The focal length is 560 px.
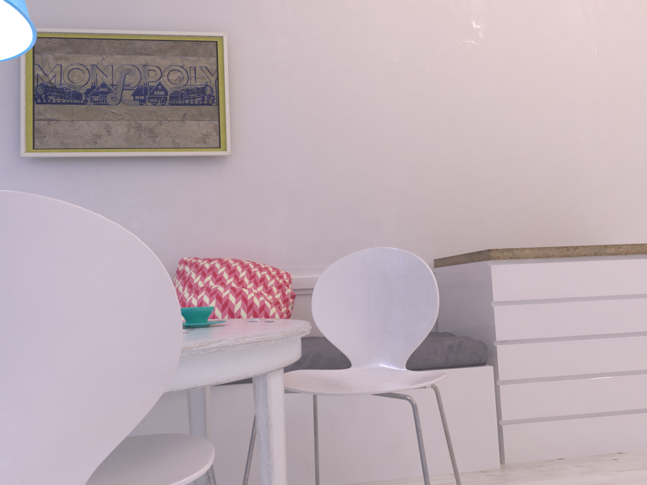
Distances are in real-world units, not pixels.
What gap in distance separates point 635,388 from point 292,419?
142cm

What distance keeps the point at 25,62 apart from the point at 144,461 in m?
2.41

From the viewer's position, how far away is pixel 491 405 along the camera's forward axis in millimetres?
2147

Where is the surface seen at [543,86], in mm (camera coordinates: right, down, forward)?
(1233, -872, 3137)

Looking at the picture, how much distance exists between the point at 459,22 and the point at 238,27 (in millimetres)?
1209

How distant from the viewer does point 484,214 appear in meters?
3.01

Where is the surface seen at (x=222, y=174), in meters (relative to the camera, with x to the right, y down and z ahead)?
(-0.51, -0.34, 2.82)

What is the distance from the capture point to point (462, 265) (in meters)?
2.53

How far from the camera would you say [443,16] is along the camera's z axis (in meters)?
3.09

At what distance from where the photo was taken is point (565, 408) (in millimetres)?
2243

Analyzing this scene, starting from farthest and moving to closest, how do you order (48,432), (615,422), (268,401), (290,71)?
1. (290,71)
2. (615,422)
3. (268,401)
4. (48,432)

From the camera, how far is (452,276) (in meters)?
2.65

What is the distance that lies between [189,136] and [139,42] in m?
0.52

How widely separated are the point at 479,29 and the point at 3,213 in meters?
2.97

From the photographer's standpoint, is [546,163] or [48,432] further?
[546,163]

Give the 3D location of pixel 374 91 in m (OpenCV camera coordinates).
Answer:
(0.27, -0.81, 2.98)

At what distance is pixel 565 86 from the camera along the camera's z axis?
3.16 meters

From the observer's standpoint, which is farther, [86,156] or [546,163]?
[546,163]

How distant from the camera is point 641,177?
3177mm

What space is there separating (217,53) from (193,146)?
0.50 metres

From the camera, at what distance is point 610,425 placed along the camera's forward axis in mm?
2263

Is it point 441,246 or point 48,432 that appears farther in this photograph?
point 441,246

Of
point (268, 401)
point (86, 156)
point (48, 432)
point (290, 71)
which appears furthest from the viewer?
point (290, 71)
